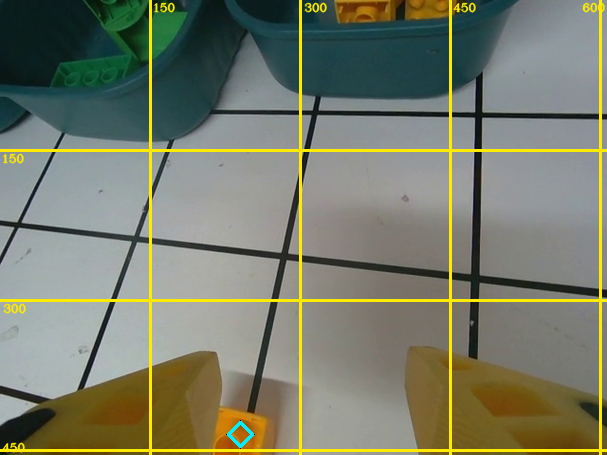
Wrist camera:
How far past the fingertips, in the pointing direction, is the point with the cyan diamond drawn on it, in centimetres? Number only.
3.5

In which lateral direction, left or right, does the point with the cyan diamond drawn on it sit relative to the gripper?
left

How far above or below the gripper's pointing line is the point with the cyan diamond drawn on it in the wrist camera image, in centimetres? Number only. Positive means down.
7.6

